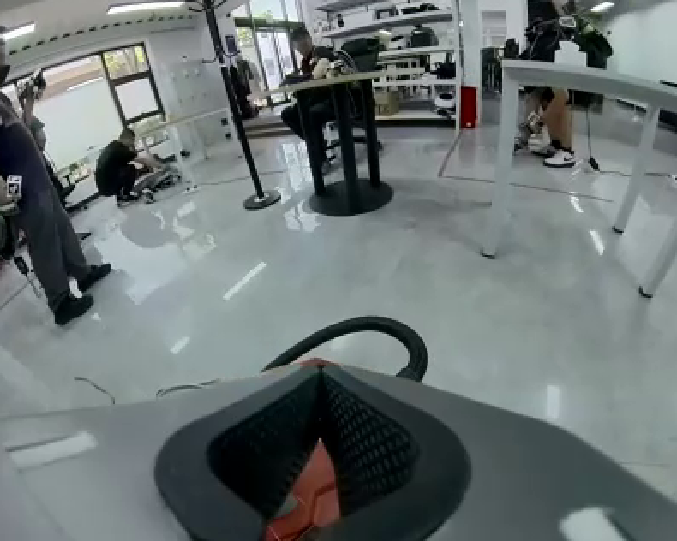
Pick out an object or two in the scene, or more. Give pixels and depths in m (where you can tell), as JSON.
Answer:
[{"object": "person", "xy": [19, 182]}, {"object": "hose", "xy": [371, 324], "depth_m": 0.605}]

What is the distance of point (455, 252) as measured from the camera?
1.054m

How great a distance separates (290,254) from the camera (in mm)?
1233

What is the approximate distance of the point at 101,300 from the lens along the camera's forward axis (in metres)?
1.175

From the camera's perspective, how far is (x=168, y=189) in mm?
2645

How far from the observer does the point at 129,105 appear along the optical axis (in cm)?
361.6

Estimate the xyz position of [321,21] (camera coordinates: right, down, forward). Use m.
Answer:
(-0.194, -3.325, 2.591)

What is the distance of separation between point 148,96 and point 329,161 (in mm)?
4877

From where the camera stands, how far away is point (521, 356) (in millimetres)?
662

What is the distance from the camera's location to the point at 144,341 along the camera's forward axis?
0.916 m

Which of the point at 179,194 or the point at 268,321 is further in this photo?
the point at 179,194

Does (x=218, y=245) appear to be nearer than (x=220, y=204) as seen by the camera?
Yes

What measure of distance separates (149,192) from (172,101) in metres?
3.025

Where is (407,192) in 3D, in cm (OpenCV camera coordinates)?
(43.3, -48.4, 155.6)

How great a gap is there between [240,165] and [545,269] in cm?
300.7

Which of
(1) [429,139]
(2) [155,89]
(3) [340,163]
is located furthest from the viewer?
(2) [155,89]

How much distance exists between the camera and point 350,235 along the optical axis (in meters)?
1.276

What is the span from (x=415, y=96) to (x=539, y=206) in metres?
3.231
